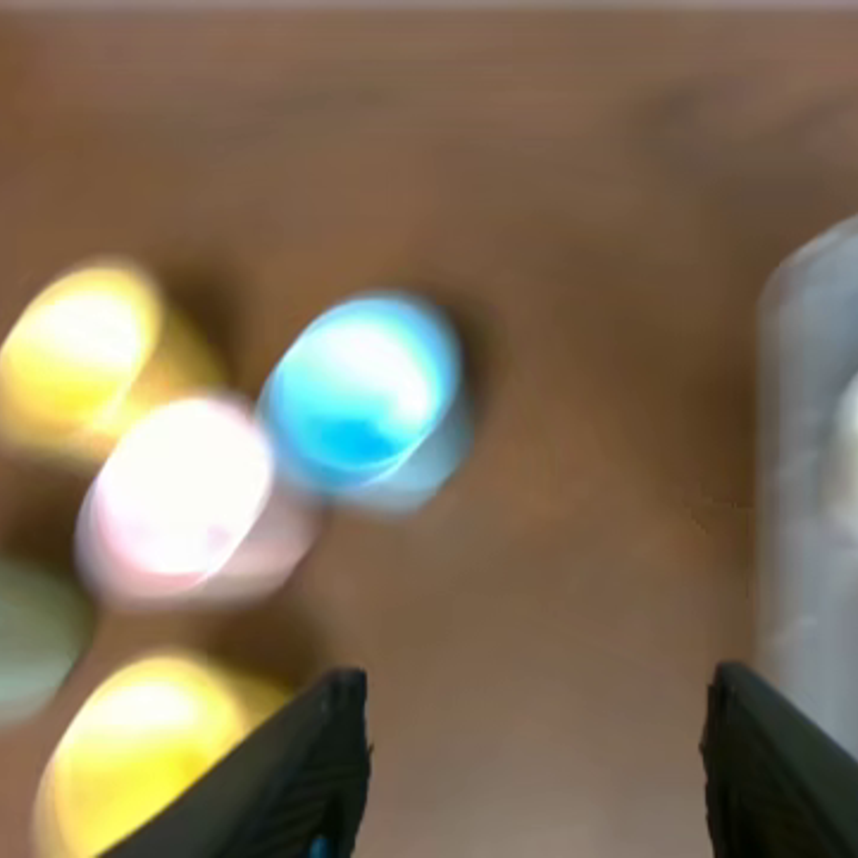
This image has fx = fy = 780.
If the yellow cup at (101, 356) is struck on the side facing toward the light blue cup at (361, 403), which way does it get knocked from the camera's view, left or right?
left
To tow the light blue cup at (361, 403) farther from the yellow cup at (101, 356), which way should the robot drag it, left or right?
right
